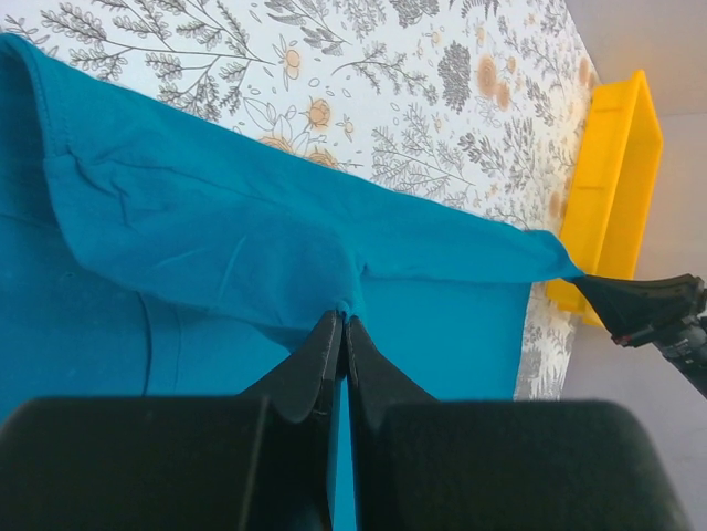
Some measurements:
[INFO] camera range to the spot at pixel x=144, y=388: 24 centimeters
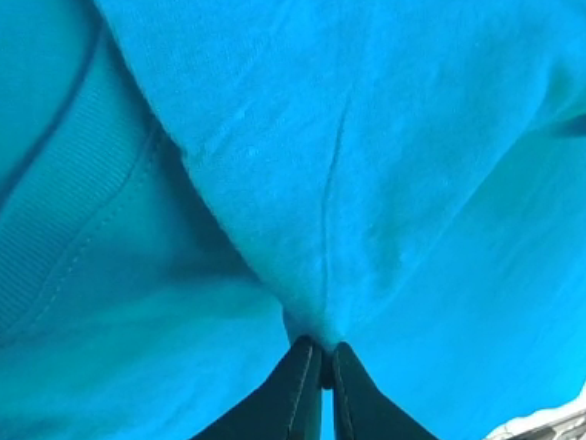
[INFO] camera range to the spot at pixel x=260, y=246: 13 centimeters
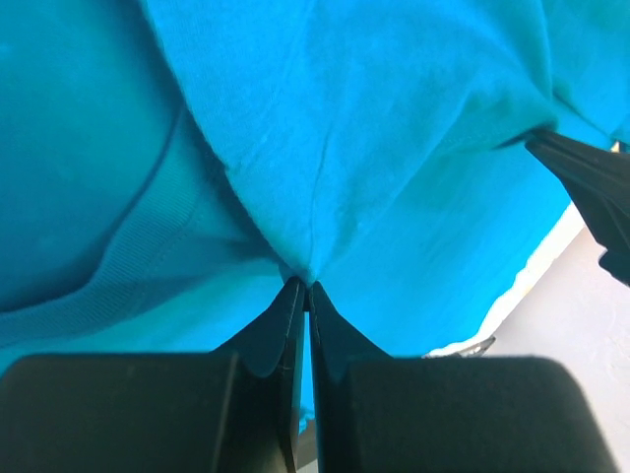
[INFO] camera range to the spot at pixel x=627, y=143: 42 centimeters
